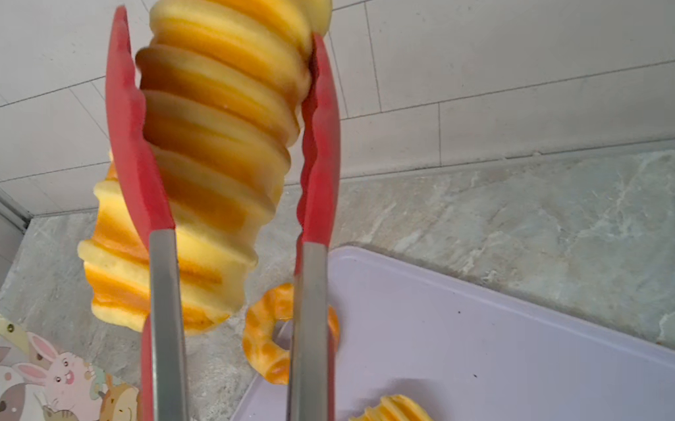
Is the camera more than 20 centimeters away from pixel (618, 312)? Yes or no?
yes
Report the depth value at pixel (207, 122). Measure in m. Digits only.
0.118
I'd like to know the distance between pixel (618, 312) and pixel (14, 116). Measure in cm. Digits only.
74.7
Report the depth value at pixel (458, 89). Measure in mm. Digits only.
533
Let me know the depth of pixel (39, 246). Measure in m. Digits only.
0.683
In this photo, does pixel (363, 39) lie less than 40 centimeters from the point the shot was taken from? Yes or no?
no
